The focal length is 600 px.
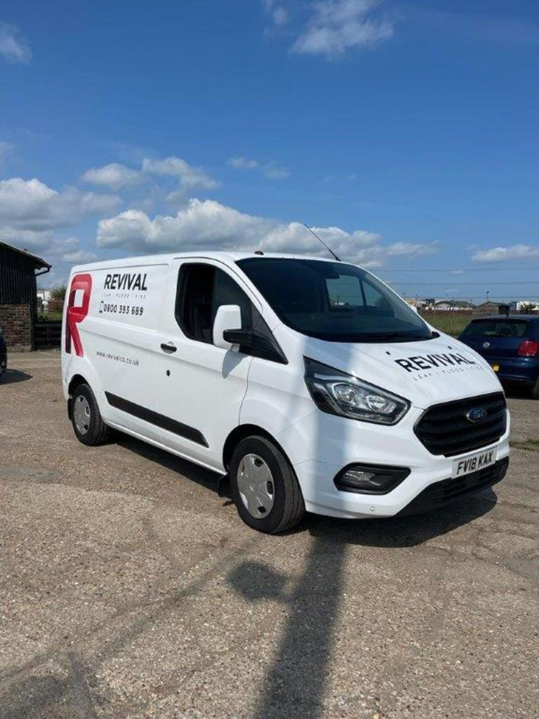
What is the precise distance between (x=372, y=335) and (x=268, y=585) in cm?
182

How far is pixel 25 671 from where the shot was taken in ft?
8.64

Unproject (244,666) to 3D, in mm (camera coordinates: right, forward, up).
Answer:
(-115, 2705, -1391)

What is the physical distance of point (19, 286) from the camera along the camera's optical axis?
20.8 metres

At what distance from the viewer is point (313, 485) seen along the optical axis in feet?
12.1

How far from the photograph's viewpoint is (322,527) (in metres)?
4.27

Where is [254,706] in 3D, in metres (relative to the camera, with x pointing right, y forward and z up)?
(-0.06, 2.46, -1.43)

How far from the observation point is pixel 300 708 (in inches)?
96.3

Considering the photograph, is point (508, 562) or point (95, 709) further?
point (508, 562)

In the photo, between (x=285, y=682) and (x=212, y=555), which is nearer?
(x=285, y=682)

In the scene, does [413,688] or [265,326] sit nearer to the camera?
[413,688]

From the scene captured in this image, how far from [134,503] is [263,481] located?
4.30 feet

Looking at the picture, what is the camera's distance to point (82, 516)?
14.6 ft

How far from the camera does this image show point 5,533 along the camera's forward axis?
4094mm

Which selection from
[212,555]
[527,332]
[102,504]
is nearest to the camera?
[212,555]

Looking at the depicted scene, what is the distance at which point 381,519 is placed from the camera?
424 cm

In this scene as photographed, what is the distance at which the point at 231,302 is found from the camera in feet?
14.7

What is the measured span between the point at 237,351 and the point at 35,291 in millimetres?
18849

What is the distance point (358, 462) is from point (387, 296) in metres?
1.99

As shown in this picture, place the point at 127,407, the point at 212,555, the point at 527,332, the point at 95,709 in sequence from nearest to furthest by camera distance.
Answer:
the point at 95,709, the point at 212,555, the point at 127,407, the point at 527,332

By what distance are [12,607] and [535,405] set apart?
9.24 m

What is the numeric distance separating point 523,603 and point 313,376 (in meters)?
1.75

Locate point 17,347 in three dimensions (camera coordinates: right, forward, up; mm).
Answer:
(-8702, 20594, 407)
